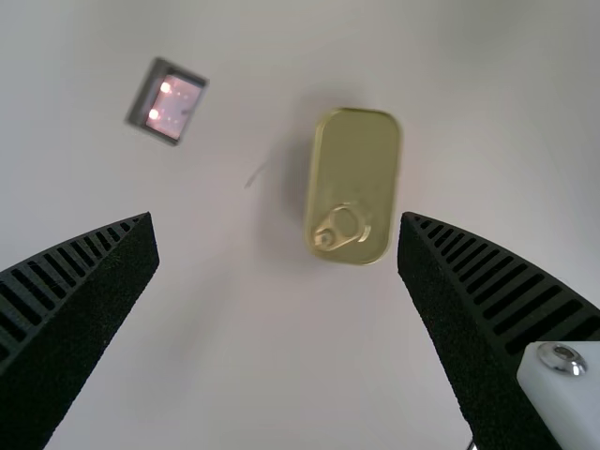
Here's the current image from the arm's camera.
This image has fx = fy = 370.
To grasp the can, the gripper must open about 5.5 cm.
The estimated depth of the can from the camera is 23.3 cm.
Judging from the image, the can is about 9.6 cm long.
